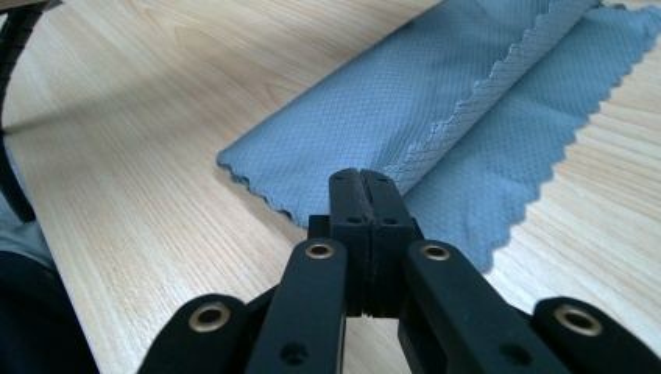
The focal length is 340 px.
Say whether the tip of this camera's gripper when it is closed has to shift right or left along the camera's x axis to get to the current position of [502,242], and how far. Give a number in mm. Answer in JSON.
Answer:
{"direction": "right", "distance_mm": 56}

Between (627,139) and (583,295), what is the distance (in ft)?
0.281

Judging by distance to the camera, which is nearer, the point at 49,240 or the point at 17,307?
the point at 49,240

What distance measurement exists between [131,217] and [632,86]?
260 millimetres

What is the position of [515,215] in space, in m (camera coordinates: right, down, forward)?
(0.075, 0.012, 0.136)

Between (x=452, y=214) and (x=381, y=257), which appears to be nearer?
(x=381, y=257)

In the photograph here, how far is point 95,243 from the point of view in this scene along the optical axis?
154 millimetres

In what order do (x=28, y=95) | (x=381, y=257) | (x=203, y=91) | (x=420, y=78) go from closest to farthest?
(x=381, y=257) < (x=420, y=78) < (x=203, y=91) < (x=28, y=95)

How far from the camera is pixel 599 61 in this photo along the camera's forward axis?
0.187m

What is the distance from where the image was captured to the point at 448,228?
125mm

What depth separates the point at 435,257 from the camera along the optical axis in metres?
0.069

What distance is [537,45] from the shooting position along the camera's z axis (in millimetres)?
182

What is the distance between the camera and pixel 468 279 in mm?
62

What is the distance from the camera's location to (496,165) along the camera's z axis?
152 mm

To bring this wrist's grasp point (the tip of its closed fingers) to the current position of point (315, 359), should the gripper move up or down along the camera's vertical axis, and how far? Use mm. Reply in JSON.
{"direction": "down", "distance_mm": 17}

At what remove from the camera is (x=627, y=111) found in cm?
16.4

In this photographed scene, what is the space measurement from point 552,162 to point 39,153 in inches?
10.87

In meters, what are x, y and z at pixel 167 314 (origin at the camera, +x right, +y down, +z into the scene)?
(-0.062, 0.049, 0.129)

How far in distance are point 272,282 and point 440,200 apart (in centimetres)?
7.4

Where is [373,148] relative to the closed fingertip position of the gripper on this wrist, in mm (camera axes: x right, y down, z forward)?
(12, -25, 48)

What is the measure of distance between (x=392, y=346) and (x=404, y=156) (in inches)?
3.30

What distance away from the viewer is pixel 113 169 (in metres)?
0.183

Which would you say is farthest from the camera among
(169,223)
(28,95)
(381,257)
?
(28,95)

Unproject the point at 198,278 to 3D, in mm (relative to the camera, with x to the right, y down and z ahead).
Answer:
(-53, 37, 137)

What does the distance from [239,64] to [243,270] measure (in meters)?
0.153

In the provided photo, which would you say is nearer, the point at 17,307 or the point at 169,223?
the point at 169,223

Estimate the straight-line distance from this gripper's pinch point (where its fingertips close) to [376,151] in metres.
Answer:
0.055
